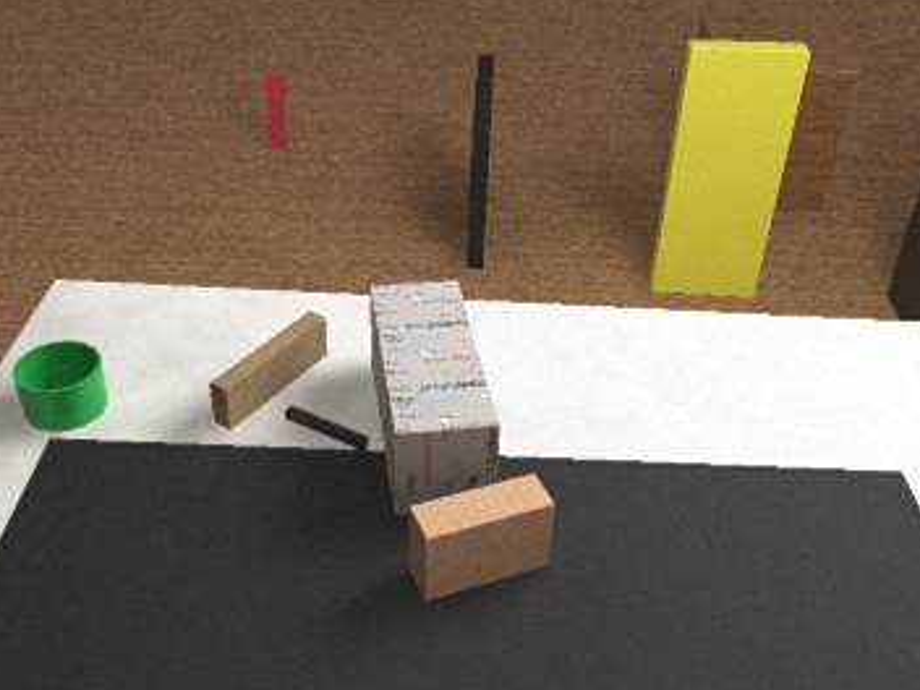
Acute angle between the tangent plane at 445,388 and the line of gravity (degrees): 90°
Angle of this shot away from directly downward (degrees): 54°
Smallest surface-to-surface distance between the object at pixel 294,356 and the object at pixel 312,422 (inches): 1 inch
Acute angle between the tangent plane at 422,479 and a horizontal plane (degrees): 90°
